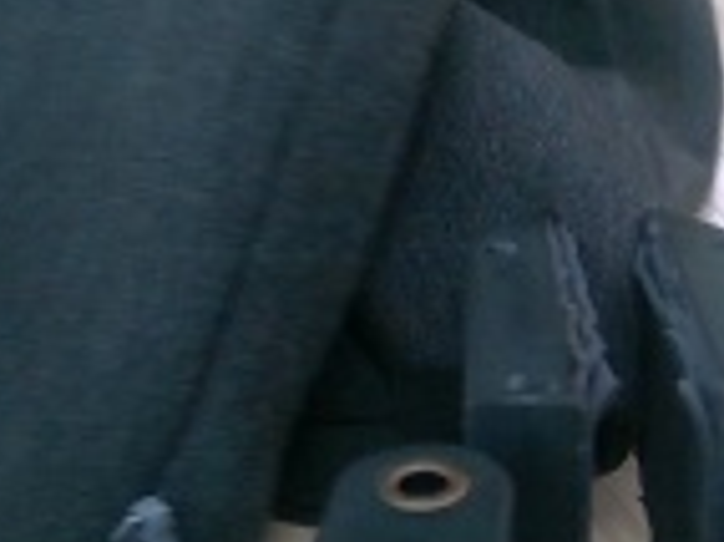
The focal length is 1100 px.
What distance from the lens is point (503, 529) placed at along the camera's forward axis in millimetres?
66

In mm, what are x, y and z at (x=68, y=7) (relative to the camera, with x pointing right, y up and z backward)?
(-26, 24, -102)

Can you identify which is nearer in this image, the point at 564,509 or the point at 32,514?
the point at 564,509

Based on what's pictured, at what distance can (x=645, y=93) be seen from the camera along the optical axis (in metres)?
0.12

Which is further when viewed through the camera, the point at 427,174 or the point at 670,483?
the point at 427,174

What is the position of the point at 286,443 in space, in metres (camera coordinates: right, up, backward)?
(-0.007, -0.016, -0.103)

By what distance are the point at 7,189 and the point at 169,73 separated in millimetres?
18

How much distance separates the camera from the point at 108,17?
100mm

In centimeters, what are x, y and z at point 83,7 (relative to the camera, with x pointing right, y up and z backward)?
(-2.4, 2.3, -10.1)

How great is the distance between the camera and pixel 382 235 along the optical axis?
105 millimetres

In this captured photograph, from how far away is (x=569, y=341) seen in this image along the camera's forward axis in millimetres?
82

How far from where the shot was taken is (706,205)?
12.2 centimetres

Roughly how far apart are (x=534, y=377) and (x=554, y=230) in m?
0.03

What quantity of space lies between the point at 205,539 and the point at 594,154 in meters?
0.05

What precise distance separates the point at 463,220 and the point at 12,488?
0.152 ft

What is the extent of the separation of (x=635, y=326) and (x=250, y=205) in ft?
0.12

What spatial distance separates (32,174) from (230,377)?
0.082 ft

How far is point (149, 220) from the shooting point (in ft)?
0.32

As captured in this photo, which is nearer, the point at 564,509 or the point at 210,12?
the point at 564,509

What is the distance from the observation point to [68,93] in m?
0.10

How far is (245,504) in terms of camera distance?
3.89 inches
